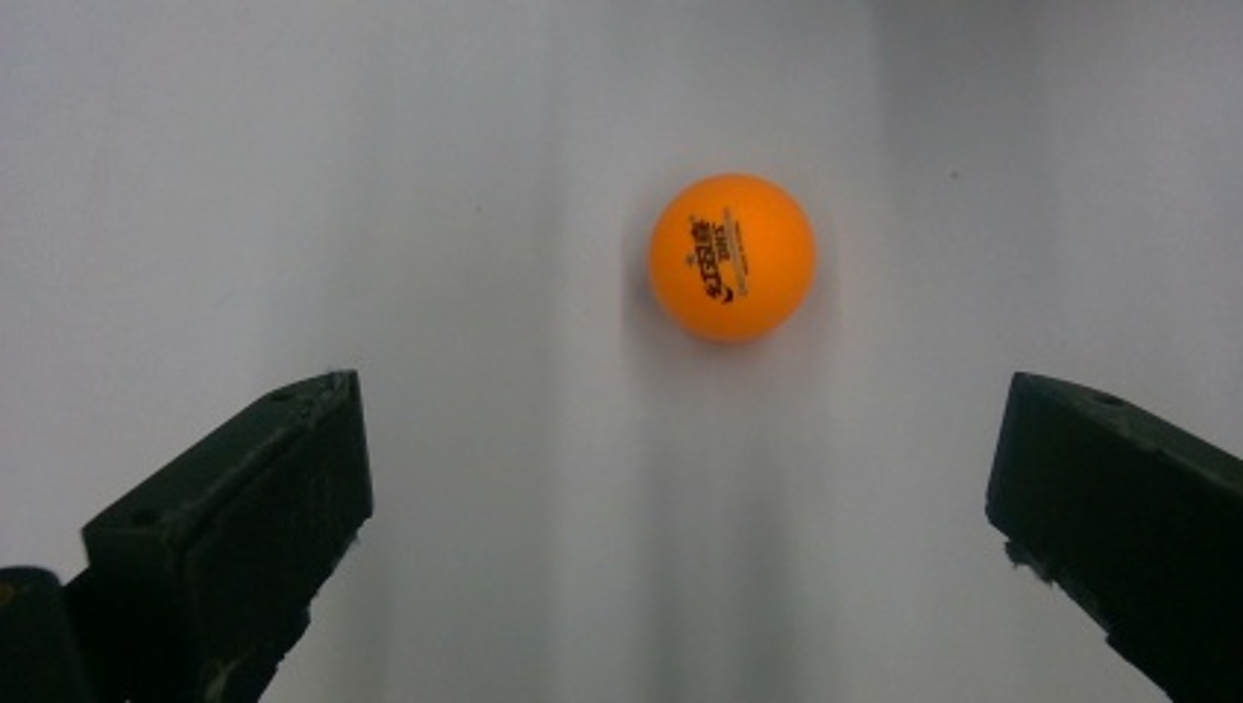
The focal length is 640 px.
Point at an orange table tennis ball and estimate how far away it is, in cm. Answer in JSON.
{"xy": [731, 256], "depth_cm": 14.1}
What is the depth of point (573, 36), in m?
0.20
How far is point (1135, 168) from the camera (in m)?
0.17
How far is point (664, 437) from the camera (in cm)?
17.6
